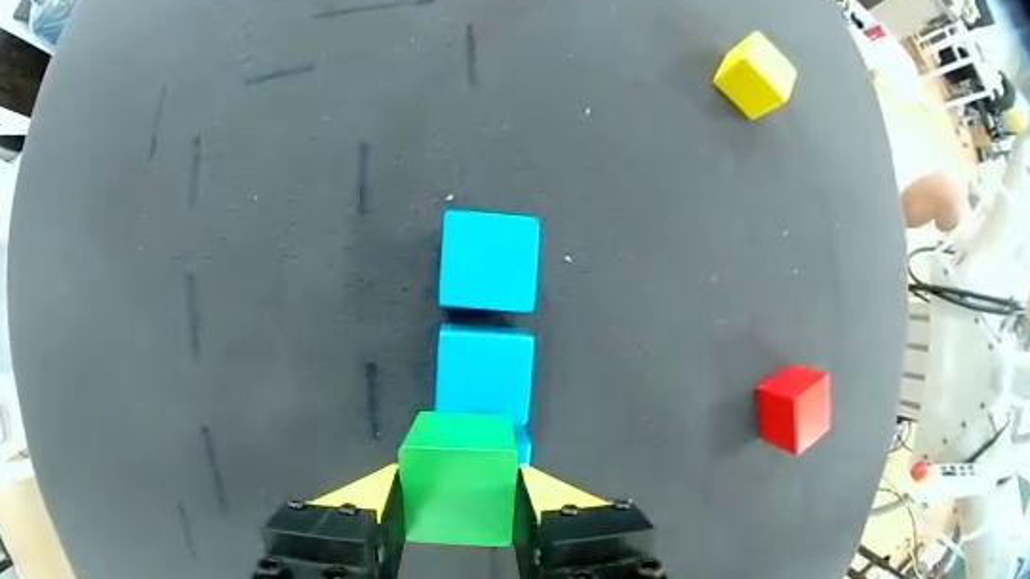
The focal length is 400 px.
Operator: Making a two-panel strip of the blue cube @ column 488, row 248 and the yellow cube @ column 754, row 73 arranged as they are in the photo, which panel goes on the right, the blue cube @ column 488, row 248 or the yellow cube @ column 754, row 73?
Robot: The yellow cube
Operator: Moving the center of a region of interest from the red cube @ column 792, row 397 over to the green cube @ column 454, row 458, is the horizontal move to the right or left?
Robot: Left
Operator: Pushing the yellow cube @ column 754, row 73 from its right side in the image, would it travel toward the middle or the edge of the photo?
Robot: The middle
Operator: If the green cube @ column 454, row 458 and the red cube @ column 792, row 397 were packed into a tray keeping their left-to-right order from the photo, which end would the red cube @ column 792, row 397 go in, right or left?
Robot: Right
